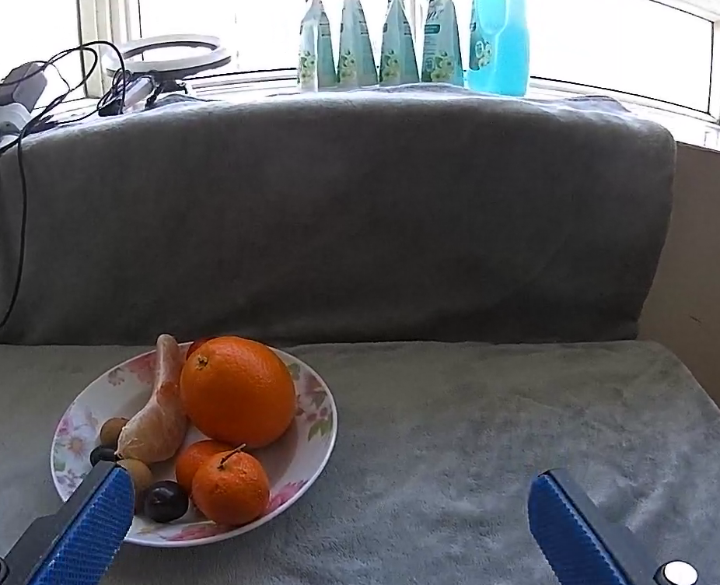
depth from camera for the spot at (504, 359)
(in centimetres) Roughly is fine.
37 cm
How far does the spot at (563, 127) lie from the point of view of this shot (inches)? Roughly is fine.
13 in
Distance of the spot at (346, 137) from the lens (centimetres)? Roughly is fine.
34 cm
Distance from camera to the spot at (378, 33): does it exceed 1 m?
no
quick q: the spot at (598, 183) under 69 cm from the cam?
yes
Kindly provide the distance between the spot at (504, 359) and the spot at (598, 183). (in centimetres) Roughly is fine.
16 cm
